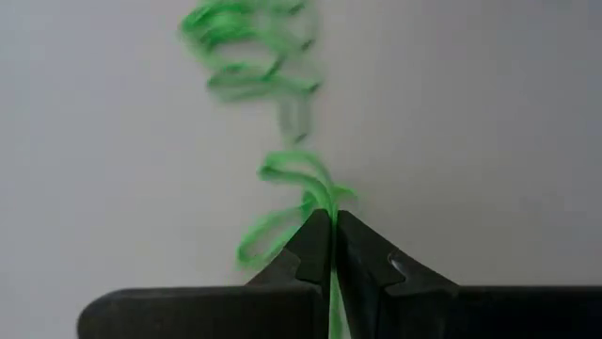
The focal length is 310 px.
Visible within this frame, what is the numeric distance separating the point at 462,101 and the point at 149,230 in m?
0.20

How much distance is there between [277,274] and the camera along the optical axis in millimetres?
63

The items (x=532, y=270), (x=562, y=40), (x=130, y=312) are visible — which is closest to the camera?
(x=130, y=312)

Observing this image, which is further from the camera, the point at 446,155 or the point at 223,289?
the point at 446,155

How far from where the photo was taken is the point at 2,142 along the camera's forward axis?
0.19 m

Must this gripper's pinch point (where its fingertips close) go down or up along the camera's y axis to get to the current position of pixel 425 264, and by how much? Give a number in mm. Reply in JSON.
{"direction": "down", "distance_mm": 32}

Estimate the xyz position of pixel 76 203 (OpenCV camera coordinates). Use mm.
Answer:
(-138, 19, 183)

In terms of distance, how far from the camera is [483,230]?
0.17m

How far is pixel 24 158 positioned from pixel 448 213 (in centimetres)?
26.1

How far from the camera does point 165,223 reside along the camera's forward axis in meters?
0.18

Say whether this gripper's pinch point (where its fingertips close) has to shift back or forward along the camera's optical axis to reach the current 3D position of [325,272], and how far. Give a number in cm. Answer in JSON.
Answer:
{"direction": "back", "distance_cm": 4.3}

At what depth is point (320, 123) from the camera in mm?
187

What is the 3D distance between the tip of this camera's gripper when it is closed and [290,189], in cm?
7.4

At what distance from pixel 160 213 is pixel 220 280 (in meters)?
0.05

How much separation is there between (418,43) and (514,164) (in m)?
0.09

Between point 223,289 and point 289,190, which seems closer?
point 223,289

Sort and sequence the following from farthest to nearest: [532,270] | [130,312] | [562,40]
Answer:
[562,40] > [532,270] > [130,312]

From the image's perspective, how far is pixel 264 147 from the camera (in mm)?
186

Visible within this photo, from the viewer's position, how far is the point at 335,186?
0.18m

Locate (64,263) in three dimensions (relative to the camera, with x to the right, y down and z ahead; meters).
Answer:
(-0.141, 0.053, 0.177)

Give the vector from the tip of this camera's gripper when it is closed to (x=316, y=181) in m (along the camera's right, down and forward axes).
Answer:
(-0.003, -0.014, 0.071)

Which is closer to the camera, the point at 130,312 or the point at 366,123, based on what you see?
the point at 130,312

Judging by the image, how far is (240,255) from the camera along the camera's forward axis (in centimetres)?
17.5

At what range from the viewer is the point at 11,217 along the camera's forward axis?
183mm

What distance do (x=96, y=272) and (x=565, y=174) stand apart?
280mm

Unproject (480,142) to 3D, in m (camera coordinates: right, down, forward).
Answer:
(0.106, -0.018, 0.181)

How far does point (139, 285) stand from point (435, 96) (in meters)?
0.21
